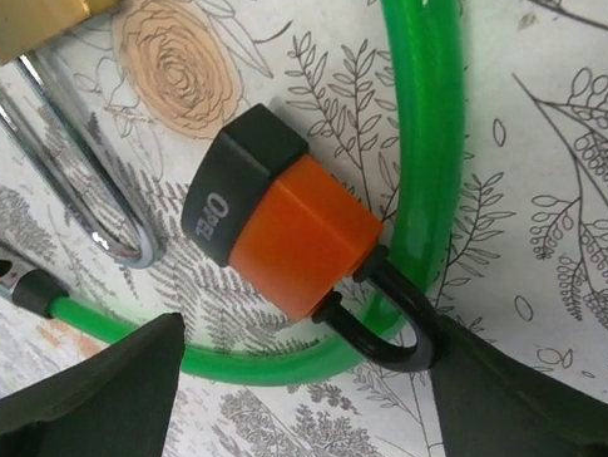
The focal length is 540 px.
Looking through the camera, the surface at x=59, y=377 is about 9.5 centimeters away.
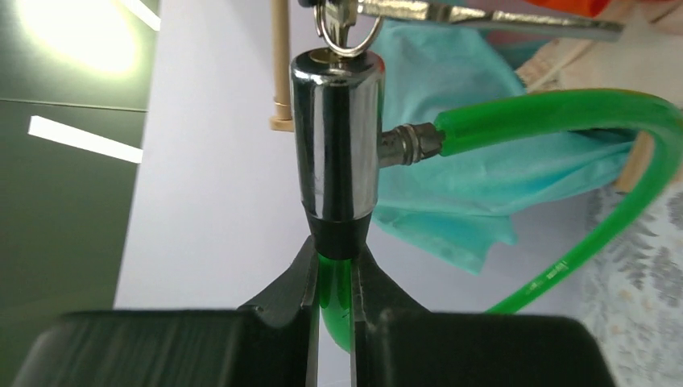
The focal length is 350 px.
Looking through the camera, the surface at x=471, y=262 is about 46.2 centimeters away.
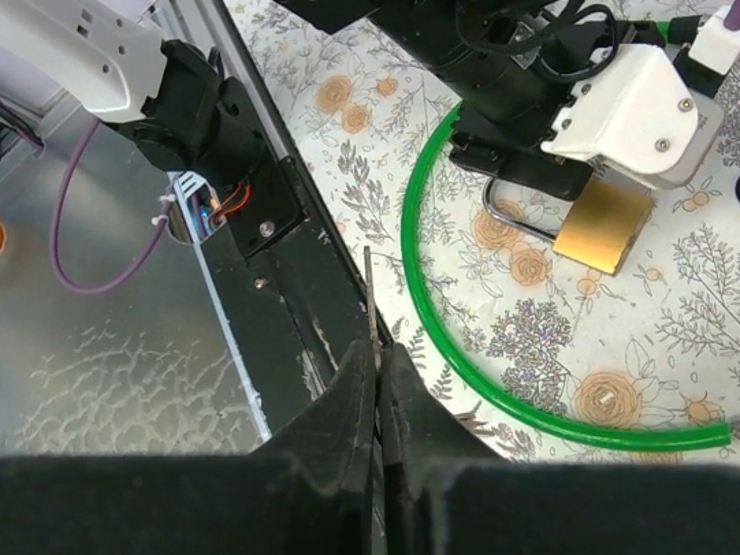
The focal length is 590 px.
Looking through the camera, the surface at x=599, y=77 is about 28.0 centimeters away.
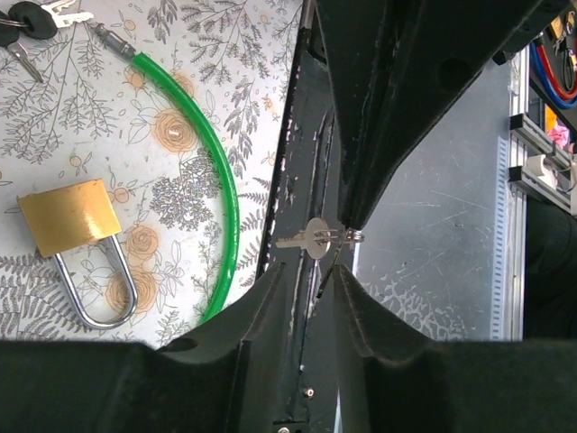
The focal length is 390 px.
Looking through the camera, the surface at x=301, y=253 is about 43.0 centimeters away.
